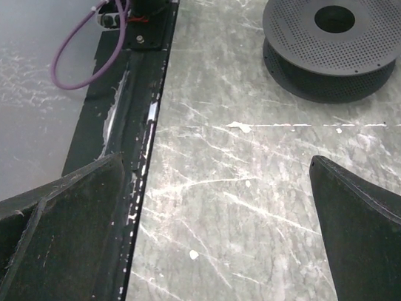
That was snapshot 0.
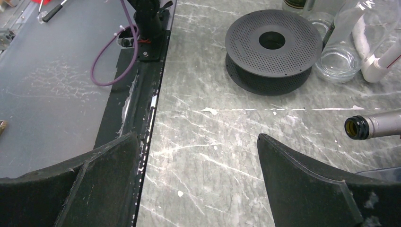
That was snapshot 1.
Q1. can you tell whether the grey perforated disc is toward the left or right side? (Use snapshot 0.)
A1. right

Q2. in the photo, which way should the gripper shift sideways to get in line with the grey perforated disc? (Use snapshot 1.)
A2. right

